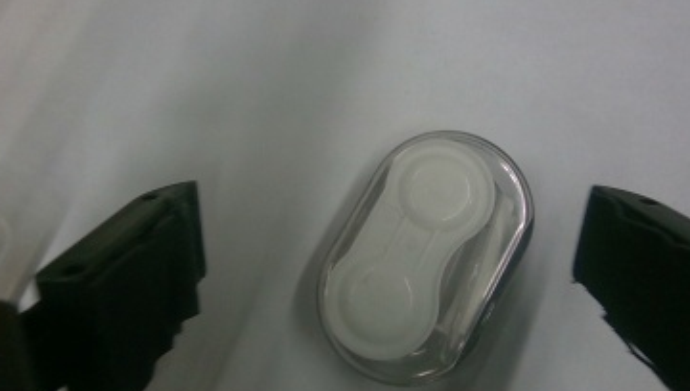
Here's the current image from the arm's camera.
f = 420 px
Query: How far from the camera would you say point (677,158) is?
A) 115 mm
B) 197 mm
Result: A
Query: which one is more distant point (12,144) or point (508,242)
A) point (12,144)
B) point (508,242)
Result: A
Query: What depth does the camera see point (207,263) at?
A) 119 mm
B) 73 mm
Result: A
Query: Point (119,148) is how far from the camera?
A) 241 mm
B) 127 mm
Result: B
Query: How far apart are point (230,196) and point (12,144) in real space, point to point?
A) 72 mm
B) 154 mm
Result: A
Query: please estimate depth for point (309,173)
A) 214 mm
B) 122 mm
C) 39 mm
D) 69 mm
Result: B
